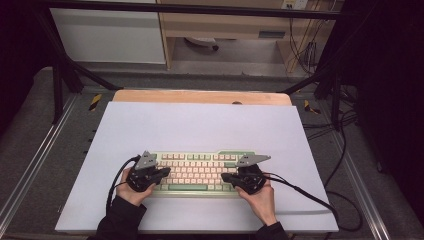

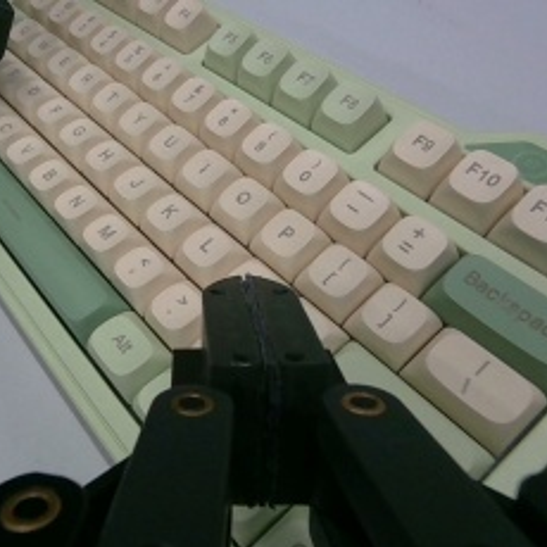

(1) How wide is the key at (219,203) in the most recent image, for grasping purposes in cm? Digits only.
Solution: 1.7
